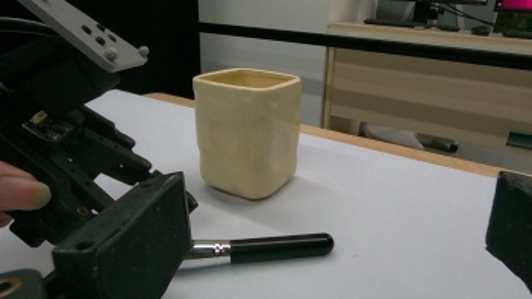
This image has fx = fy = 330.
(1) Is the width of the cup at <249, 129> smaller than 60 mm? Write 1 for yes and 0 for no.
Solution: 0
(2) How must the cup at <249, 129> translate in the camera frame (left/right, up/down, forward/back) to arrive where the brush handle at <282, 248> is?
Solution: Right 31 mm / down 91 mm / back 37 mm.
